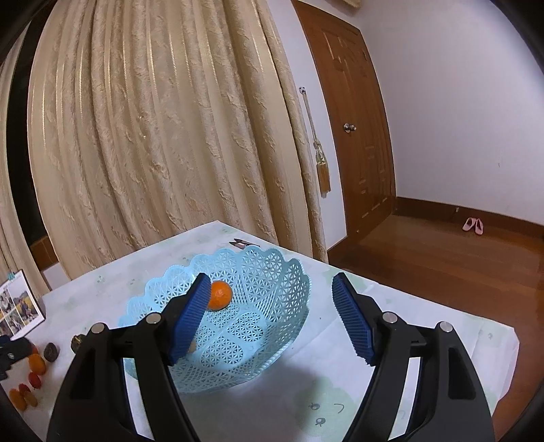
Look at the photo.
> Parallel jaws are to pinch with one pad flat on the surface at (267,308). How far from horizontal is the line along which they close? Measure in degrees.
Around 59 deg.
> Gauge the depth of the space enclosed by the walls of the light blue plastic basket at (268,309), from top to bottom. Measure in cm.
Around 5.2 cm.
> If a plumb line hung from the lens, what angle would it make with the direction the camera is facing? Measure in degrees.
Around 70 deg.
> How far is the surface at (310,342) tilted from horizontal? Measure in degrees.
Around 0 deg.
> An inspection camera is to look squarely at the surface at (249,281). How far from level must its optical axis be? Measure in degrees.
Around 46 deg.
